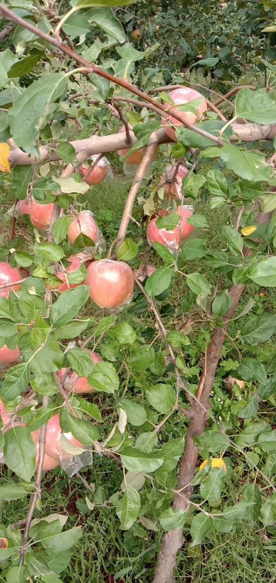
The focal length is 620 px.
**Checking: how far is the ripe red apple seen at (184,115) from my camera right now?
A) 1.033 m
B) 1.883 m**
A) 1.033 m

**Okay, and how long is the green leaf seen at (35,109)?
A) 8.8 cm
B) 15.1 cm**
A) 8.8 cm

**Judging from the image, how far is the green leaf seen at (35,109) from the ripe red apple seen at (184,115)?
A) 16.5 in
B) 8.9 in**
A) 16.5 in

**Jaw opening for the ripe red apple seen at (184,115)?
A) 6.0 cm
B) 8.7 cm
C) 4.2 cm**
B) 8.7 cm

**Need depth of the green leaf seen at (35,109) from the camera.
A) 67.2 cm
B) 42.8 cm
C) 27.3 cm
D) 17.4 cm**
A) 67.2 cm

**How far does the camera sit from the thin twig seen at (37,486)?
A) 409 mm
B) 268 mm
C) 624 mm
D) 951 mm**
D) 951 mm

